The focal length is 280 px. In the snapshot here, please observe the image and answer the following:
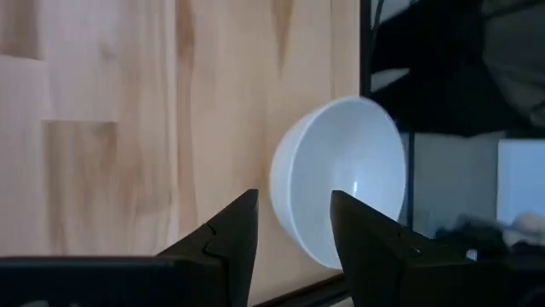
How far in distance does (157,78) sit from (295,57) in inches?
5.74

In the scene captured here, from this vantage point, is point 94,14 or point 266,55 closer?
point 94,14

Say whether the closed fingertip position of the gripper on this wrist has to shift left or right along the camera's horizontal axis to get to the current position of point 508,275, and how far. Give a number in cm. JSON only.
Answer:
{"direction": "right", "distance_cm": 2.1}

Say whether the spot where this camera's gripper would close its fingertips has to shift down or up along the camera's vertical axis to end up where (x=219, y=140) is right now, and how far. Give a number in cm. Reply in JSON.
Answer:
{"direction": "up", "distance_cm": 3.3}

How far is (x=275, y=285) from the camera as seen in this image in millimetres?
296

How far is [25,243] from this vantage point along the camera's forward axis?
0.18 metres

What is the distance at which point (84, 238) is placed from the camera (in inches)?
7.82

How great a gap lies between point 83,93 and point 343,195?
197mm

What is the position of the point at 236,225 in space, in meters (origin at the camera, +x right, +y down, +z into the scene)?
(-0.010, 0.019, 0.074)

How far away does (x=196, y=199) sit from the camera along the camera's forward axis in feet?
0.80

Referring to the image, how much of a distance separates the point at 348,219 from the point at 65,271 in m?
0.07

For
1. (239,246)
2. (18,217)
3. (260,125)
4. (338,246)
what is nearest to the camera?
(239,246)

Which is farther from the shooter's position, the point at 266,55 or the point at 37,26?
the point at 266,55

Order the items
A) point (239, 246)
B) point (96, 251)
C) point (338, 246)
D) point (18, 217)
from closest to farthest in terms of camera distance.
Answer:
point (239, 246) → point (338, 246) → point (18, 217) → point (96, 251)

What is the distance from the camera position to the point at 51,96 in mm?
185

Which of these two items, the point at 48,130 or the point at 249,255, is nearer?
the point at 249,255

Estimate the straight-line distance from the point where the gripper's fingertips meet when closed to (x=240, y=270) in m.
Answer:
0.04

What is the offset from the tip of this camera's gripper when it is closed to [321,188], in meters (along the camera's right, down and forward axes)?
(0.041, 0.015, 0.188)

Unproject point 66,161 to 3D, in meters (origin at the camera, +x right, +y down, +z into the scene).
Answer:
(-0.146, 0.004, 0.191)

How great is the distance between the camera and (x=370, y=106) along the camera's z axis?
0.25 meters

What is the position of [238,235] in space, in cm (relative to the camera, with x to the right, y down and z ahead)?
(-0.9, 2.0, 6.9)

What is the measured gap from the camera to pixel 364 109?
0.26m

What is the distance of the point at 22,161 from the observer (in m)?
0.18

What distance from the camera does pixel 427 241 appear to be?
0.07m

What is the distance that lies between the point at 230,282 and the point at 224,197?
20.2cm

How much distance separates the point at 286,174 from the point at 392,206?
0.476 ft

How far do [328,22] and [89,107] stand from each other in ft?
0.86
